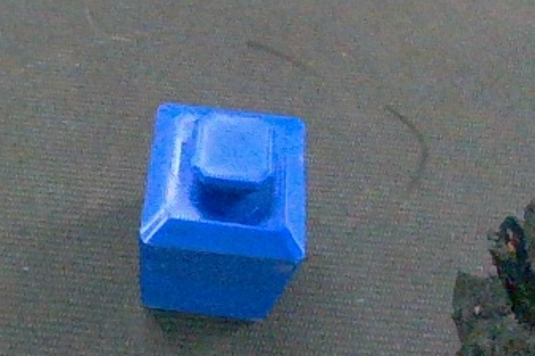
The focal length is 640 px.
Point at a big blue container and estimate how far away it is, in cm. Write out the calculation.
Location: (221, 229)
Edges: (144, 204), (305, 222)
Apparent span = sqrt((305 - 144)^2 + (222 - 204)^2) = 162 px
Actual span: about 4.4 cm
Depth = focal length * actual span / apparent span = 640 * 4.4 / 162 = 17.4 cm
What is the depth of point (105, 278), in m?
0.236
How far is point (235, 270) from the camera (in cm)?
18.3
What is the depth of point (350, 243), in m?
0.249
